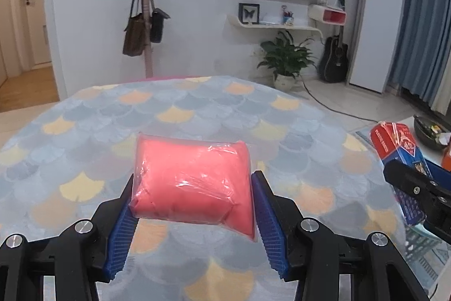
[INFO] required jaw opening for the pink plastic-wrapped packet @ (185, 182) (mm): 52
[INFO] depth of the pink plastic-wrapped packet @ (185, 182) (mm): 102
